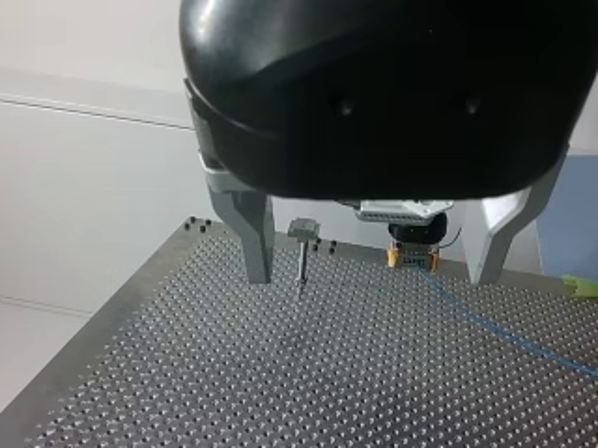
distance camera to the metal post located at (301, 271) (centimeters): 90.7
